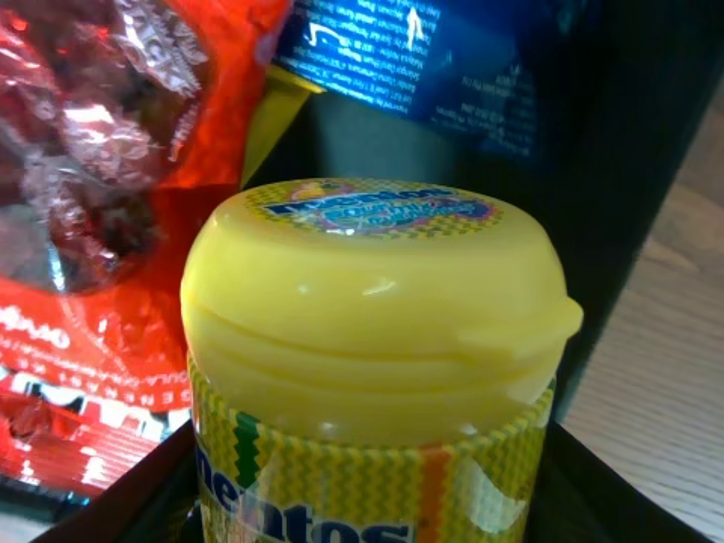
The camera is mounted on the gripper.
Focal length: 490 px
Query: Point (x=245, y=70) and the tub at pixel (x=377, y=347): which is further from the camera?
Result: Point (x=245, y=70)
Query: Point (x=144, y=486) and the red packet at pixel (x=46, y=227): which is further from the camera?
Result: The red packet at pixel (x=46, y=227)
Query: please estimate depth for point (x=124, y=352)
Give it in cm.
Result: 12.2 cm
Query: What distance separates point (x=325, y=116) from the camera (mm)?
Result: 166 mm
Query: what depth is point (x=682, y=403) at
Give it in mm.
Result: 197 mm
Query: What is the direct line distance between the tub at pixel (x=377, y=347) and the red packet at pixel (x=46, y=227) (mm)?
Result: 94 mm
